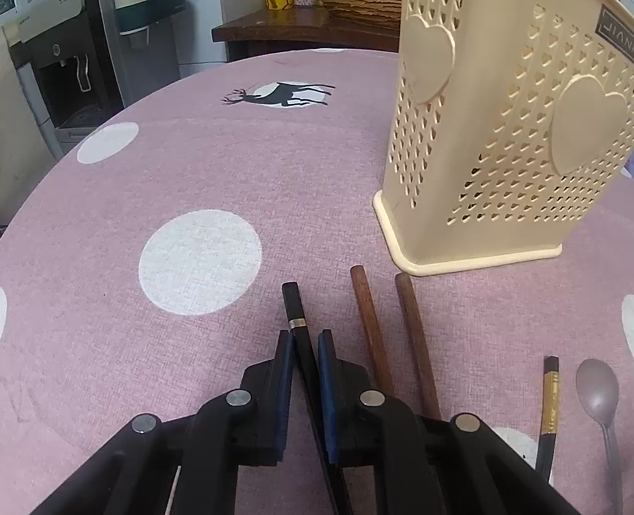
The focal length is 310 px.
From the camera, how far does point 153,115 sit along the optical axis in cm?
25.8

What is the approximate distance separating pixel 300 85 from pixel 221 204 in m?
0.191

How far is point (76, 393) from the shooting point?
10.5 centimetres

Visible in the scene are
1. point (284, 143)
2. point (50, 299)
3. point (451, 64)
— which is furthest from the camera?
point (284, 143)

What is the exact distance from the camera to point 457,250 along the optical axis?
5.69 inches

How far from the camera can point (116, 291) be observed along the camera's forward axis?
14.1 cm

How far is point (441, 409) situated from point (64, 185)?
31.3cm

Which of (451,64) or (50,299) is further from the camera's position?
(50,299)

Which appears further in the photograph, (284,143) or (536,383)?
(284,143)

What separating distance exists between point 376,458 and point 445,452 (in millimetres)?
18

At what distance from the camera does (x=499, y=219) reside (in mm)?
129

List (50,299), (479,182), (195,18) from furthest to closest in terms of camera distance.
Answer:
(195,18) → (50,299) → (479,182)

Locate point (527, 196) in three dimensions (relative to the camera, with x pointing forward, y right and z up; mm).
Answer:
(116, 97, 28)

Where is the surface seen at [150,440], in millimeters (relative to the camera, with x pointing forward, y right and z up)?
(56, -39, -43)

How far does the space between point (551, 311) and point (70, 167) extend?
1.293ft

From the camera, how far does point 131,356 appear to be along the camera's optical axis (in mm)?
121

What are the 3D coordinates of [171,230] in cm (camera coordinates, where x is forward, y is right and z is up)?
(16.7, -8.6, 1.6)

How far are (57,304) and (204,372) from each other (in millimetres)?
108

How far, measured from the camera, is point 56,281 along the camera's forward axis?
0.465ft

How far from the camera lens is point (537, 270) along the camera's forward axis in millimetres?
158

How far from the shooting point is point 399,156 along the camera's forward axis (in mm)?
141

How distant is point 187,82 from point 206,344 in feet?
1.085

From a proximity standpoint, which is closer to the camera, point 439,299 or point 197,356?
point 197,356
